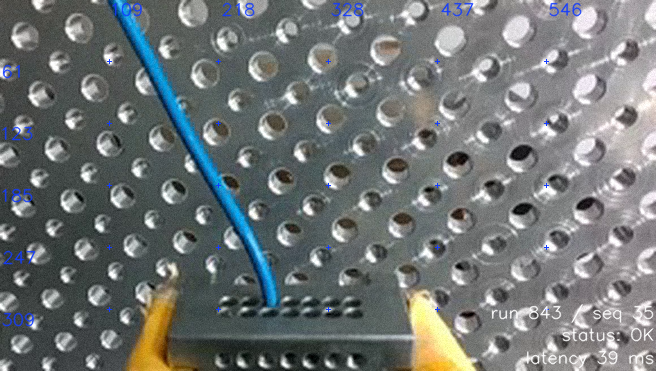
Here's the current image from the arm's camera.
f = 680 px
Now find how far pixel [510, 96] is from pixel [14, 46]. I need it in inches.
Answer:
About 7 inches, straight-line.
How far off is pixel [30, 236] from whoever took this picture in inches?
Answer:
I'd say 10 inches.
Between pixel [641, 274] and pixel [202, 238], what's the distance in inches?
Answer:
I get 6 inches.
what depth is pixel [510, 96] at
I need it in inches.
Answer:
Approximately 9 inches.
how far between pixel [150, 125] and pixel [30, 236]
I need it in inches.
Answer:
About 3 inches apart.
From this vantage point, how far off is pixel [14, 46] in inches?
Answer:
Close to 9 inches.
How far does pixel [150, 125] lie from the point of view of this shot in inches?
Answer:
Its depth is about 9 inches.
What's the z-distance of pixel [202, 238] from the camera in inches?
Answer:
The depth is 10 inches.
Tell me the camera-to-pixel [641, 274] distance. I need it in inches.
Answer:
I'd say 9 inches.
